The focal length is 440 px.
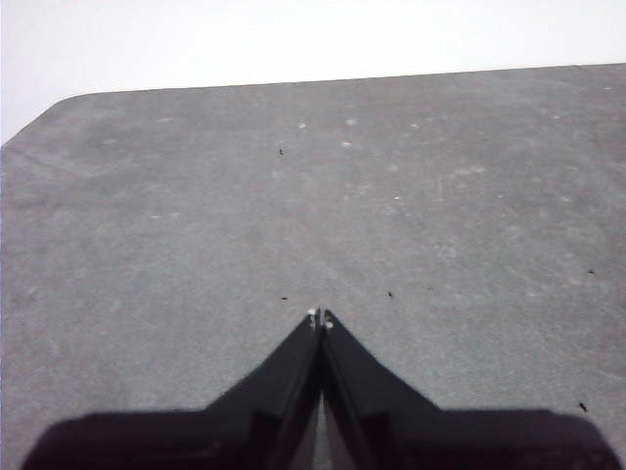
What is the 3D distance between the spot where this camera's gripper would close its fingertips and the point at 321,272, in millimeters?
199

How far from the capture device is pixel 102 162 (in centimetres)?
51.1

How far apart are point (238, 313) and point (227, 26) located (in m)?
0.565

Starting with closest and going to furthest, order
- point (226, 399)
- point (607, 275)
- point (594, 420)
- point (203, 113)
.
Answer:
point (226, 399) < point (594, 420) < point (607, 275) < point (203, 113)

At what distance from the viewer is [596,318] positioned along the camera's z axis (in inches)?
11.20

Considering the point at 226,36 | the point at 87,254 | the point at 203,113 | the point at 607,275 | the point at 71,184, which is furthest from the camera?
the point at 226,36

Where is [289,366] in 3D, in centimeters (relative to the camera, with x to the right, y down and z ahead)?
(-0.7, 2.8, 9.5)

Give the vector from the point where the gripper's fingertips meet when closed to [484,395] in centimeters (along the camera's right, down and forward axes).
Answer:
(8.9, 5.9, 10.9)

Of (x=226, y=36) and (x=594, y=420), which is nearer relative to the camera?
(x=594, y=420)

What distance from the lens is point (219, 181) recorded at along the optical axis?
18.09 inches

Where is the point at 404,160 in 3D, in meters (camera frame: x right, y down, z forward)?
(0.093, -0.083, 0.487)

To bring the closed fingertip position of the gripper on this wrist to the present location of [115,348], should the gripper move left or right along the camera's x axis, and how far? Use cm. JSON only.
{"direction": "left", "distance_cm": 12.7}

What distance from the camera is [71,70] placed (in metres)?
0.716

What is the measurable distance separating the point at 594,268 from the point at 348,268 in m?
0.178

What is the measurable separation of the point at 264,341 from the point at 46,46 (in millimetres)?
675

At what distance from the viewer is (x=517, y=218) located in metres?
0.382

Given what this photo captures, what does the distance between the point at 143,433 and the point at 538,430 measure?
0.048 meters

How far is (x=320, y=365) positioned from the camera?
11.5 cm

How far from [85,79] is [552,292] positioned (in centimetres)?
74.3

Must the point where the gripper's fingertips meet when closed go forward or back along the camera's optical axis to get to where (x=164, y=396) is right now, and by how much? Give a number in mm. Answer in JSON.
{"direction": "forward", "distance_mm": 115}

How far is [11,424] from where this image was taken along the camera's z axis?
0.236 meters

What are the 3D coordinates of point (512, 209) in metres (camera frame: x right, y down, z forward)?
(0.170, -0.024, 0.396)

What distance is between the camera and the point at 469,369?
25.5 cm

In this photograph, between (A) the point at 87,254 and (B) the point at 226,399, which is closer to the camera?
(B) the point at 226,399

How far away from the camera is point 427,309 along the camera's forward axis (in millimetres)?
295

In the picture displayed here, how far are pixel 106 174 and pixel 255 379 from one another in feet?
1.508
